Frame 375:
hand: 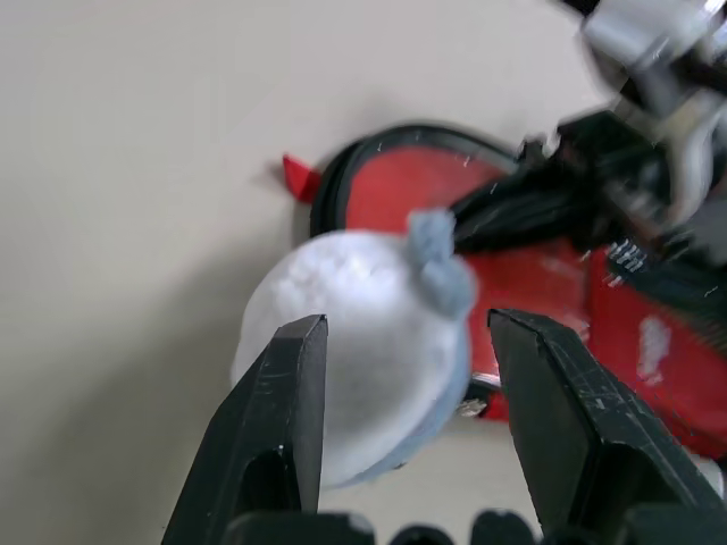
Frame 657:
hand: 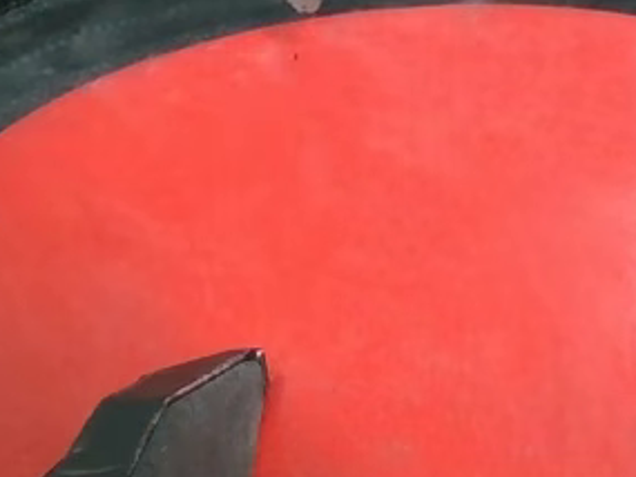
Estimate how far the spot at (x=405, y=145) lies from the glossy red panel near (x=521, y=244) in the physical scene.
2.1 cm
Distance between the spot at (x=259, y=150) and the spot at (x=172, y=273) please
2.1 cm
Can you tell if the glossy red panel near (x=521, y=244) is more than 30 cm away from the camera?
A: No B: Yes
A
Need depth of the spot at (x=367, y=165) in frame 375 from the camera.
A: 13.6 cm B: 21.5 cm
B
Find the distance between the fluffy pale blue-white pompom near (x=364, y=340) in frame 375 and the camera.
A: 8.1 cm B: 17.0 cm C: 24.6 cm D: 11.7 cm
D
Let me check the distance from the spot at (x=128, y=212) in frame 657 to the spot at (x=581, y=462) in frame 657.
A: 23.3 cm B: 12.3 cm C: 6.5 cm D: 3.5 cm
C
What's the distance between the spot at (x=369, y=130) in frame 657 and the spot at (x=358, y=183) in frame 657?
0.9 cm
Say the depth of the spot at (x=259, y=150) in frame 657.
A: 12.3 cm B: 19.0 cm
A
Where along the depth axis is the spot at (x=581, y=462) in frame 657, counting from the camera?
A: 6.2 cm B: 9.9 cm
B
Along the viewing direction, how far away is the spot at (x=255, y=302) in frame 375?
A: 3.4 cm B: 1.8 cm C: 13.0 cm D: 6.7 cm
C
